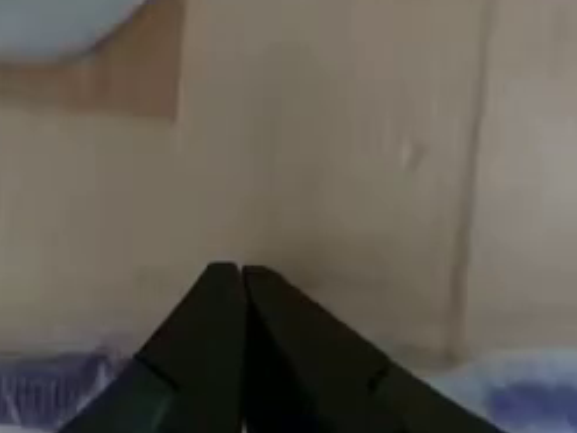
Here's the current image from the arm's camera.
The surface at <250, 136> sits 10.9 cm from the camera.
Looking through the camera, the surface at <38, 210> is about 11.2 cm away.
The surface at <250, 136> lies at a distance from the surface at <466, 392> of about 4.6 cm.
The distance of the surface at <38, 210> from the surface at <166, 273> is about 2.2 cm.
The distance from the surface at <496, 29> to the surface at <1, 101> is 7.3 cm.
